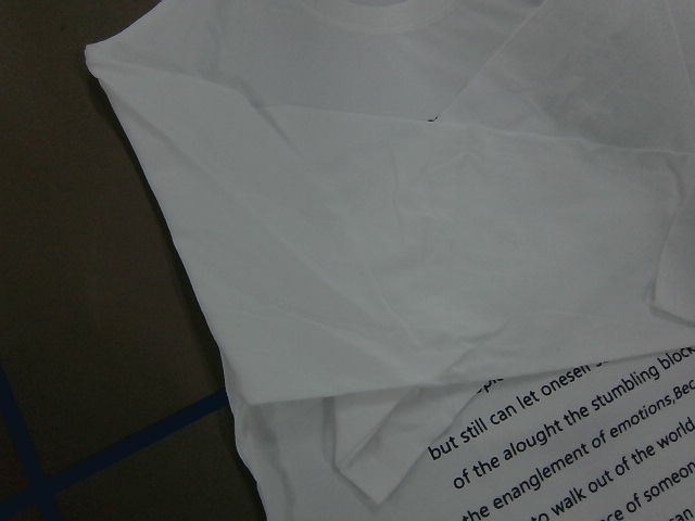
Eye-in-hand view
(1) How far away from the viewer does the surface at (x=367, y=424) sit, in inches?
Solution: around 12.2 inches
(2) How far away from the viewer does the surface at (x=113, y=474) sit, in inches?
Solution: around 11.6 inches
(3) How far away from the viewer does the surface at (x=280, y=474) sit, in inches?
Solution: around 11.9 inches
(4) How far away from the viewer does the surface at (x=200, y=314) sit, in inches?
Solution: around 12.7 inches
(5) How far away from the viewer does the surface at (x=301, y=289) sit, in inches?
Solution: around 13.0 inches
